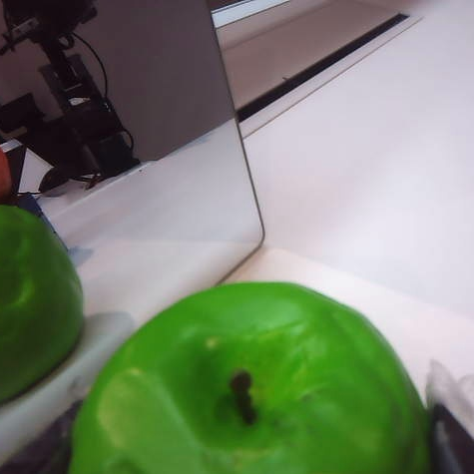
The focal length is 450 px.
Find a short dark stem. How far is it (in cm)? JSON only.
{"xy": [240, 382], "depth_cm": 9.1}
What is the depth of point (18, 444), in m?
0.14
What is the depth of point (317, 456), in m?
0.08
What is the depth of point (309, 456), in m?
0.08
